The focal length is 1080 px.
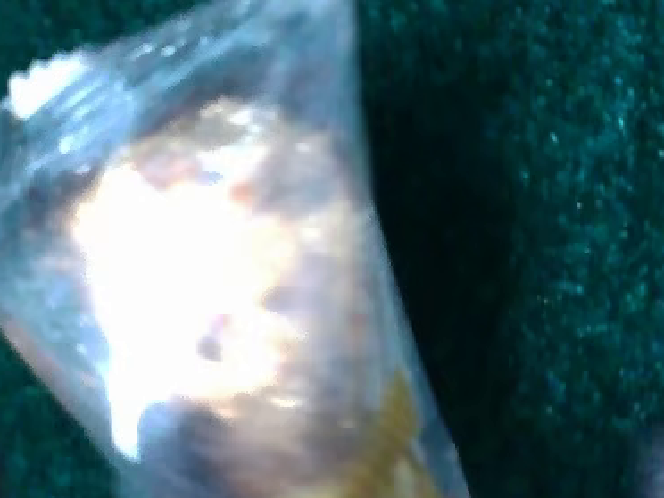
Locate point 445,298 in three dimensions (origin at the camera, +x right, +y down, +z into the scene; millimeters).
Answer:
(15, 7, 147)

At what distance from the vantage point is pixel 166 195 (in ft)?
0.34

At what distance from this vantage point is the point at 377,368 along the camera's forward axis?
0.379ft

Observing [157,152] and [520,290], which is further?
[520,290]

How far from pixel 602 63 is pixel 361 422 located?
5.9 cm

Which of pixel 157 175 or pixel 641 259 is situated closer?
pixel 157 175

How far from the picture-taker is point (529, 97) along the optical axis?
5.60 inches

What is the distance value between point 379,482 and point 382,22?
0.191ft

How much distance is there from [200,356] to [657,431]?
70 millimetres

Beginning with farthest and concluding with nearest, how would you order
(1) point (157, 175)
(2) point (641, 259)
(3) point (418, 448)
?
(2) point (641, 259) > (3) point (418, 448) > (1) point (157, 175)

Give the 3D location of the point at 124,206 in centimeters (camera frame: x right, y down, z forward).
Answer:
(-2.0, -0.4, 10.5)

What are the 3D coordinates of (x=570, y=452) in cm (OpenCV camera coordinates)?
(3.2, 2.8, 15.2)

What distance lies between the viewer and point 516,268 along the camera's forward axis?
0.15m

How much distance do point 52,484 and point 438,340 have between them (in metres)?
0.06

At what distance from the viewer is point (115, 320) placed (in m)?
0.11

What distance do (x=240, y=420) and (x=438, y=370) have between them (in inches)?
1.77

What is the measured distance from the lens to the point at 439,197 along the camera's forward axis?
14.4cm

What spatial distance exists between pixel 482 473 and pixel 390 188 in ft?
0.14

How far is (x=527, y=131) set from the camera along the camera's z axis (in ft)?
0.47

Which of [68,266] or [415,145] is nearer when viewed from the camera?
[68,266]

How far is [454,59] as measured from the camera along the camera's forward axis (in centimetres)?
14.1

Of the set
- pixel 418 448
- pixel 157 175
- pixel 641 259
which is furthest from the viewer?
pixel 641 259

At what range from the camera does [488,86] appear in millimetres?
142
